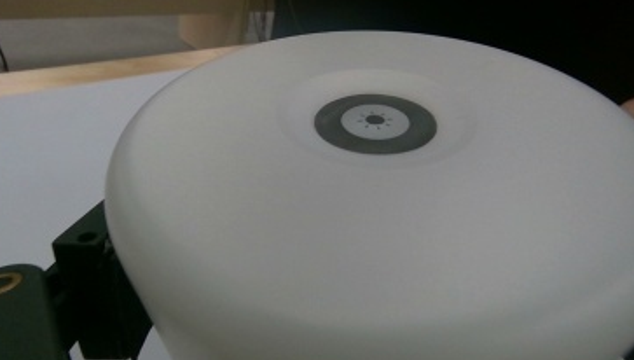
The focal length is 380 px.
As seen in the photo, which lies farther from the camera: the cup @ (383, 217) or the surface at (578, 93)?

the surface at (578, 93)

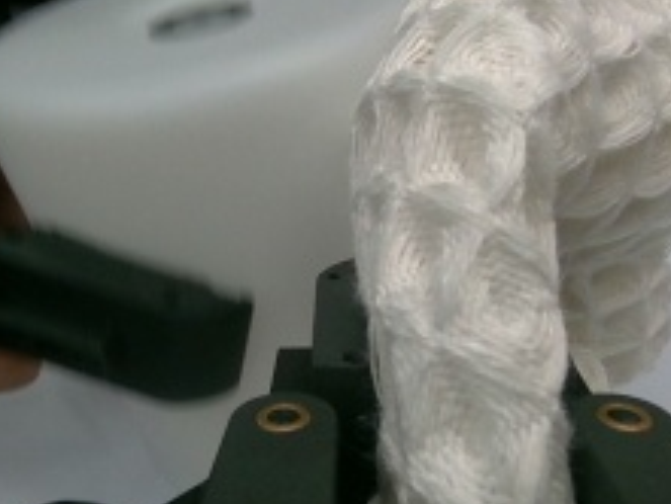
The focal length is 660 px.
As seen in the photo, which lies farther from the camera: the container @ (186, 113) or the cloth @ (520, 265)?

the container

